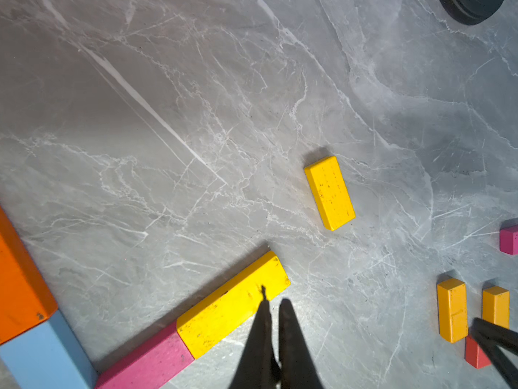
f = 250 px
Of the yellow block @ x=205, y=324 and the yellow brick @ x=451, y=289, the one farther from the camera is the yellow brick.
From the image, the width of the yellow brick @ x=451, y=289 is estimated at 0.03 m.
Side to side, the width of the yellow block @ x=205, y=324 is about 0.03 m.
